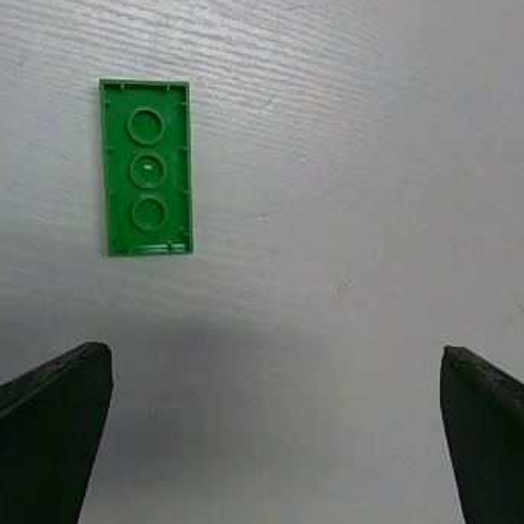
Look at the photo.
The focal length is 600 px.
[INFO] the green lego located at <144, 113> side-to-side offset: Left 51 mm.
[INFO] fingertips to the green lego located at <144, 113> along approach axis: 109 mm.
